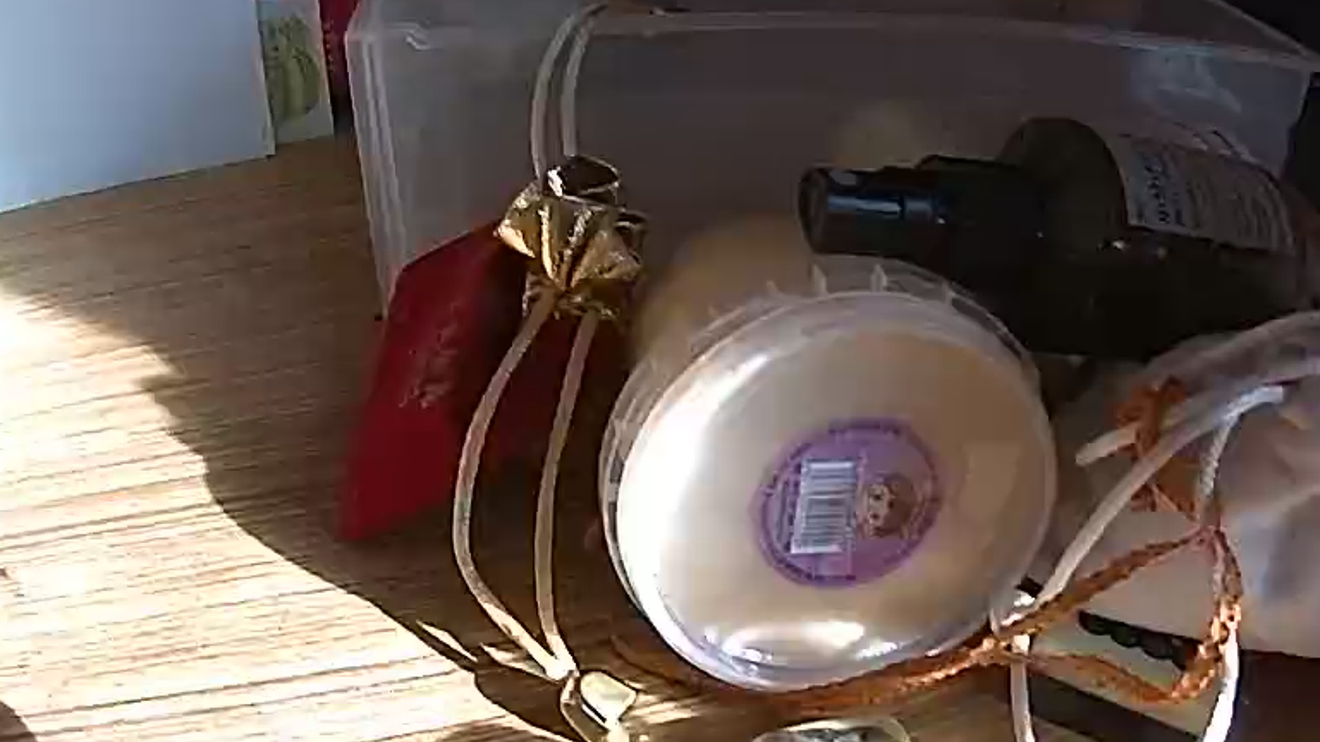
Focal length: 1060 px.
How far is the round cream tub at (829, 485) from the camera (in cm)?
15.8
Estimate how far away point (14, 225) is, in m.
0.312
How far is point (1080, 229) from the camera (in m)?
0.149
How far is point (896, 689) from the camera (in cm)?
15.9
